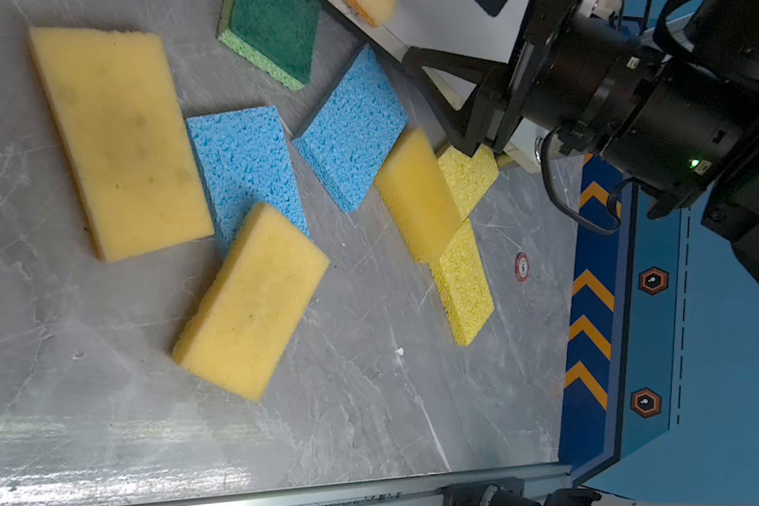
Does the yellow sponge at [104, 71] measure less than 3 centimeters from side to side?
nope

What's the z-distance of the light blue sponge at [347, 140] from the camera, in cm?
37.5 centimeters

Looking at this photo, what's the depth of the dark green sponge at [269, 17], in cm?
31.5 centimeters

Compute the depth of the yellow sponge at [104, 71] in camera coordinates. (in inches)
9.5 inches

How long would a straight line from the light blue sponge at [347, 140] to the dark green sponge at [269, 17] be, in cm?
10.3 centimeters

